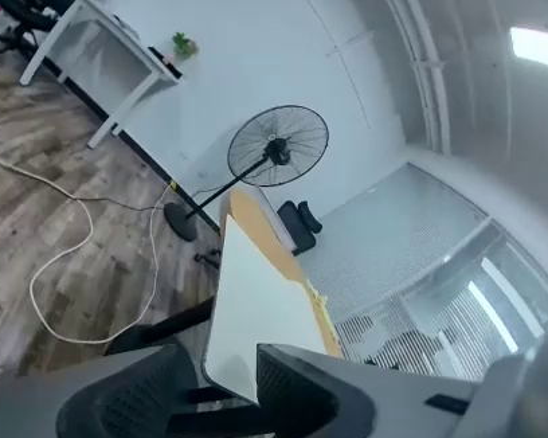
how far away is point (x=286, y=136) from the camera in this shot
Use feet. No need to be exact. Answer in JSON. -> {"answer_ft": 5}
Distance of point (x=239, y=63) from the lens (feet)? No need to be exact. Answer in JSON. -> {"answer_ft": 5}
What's the distance between point (x=286, y=136) and point (x=190, y=264) (feet)? No need to be exact. Answer in JSON. -> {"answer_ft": 4}
